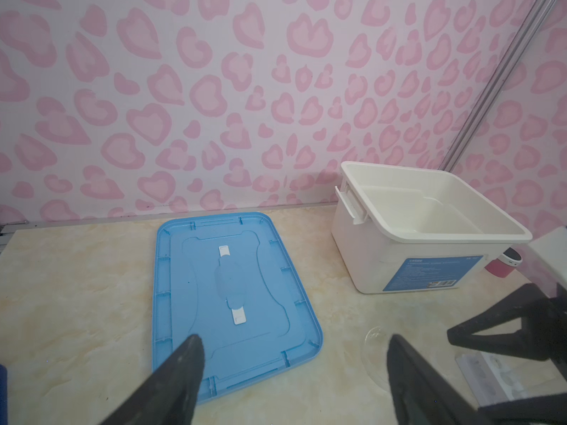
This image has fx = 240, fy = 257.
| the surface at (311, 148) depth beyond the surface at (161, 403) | 22 inches |
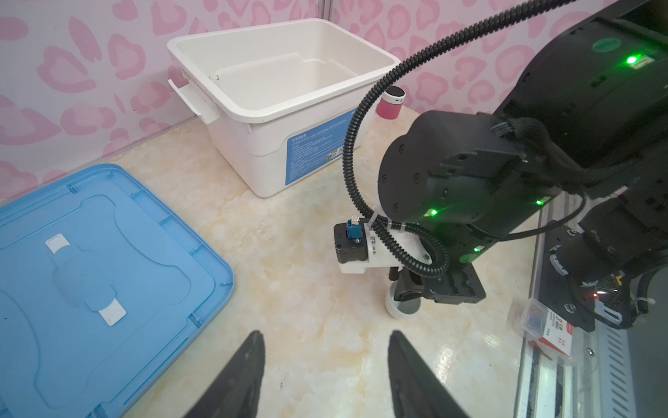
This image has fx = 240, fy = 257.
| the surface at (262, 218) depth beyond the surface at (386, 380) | 4 inches |
